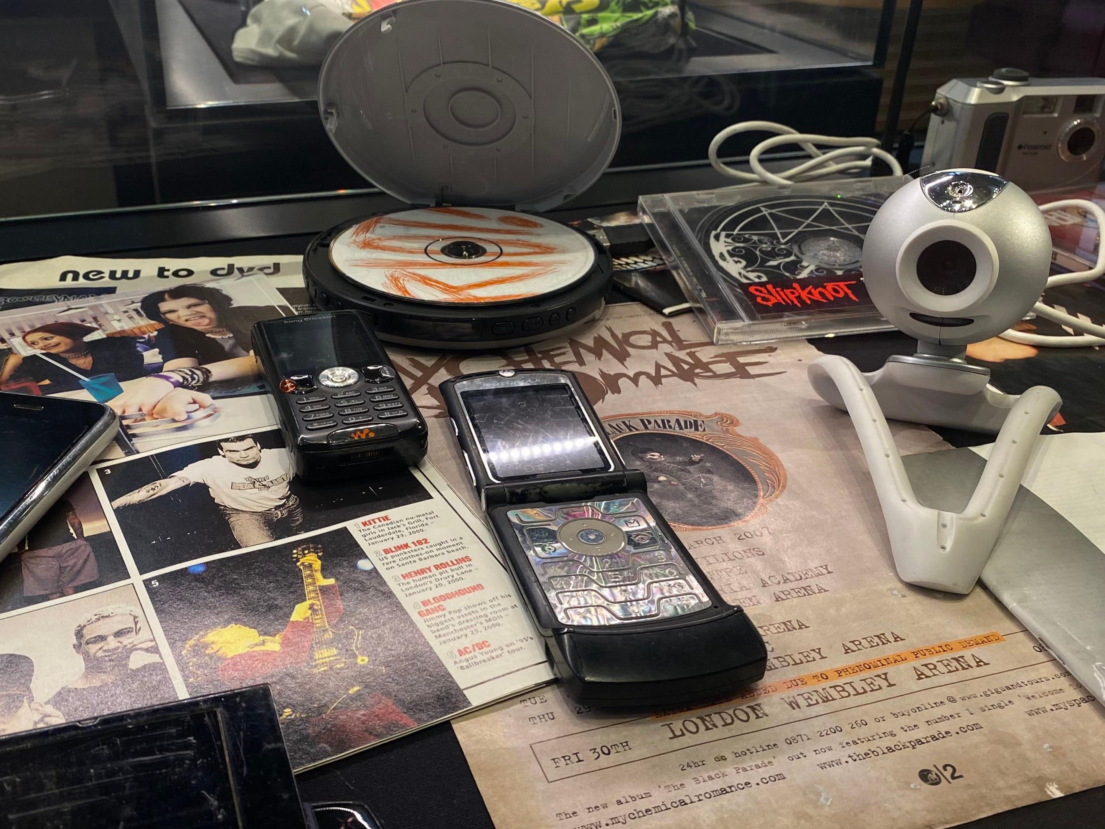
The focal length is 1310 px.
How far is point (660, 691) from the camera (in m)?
0.337
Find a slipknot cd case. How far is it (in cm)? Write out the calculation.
Pixel: (771, 255)
Edge pixels: (653, 241), (860, 264)
Size in pixels = sqrt((860 - 653)^2 + (264 - 241)^2) = 208 px
Real size ≈ 8.6 cm
Distance = focal length * real size / size in pixels = 1310 * 8.6 / 208 = 54.2 cm
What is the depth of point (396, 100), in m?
0.533
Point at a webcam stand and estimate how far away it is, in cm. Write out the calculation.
Pixel: (936, 405)
Edge pixels: (901, 357), (978, 578)
Size in pixels = sqrt((978 - 901)^2 + (578 - 357)^2) = 234 px
Real size ≈ 7.6 cm
Distance = focal length * real size / size in pixels = 1310 * 7.6 / 234 = 42.5 cm
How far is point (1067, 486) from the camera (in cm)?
42.2
